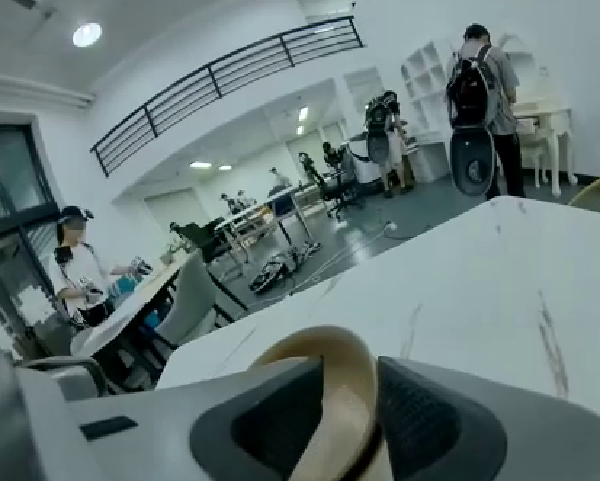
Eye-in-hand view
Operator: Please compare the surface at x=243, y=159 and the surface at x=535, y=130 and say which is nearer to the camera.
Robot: The surface at x=535, y=130
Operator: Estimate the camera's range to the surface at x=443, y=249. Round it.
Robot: About 0.3 meters
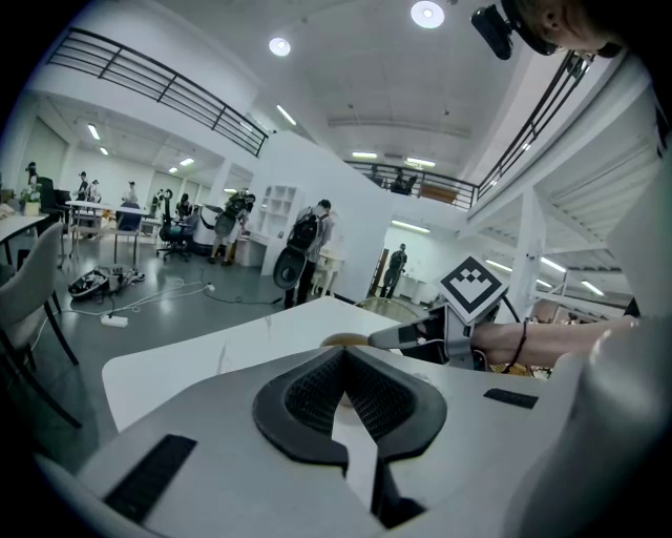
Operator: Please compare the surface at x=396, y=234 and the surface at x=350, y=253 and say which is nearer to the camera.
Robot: The surface at x=350, y=253
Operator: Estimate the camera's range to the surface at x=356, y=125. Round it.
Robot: About 5.1 meters
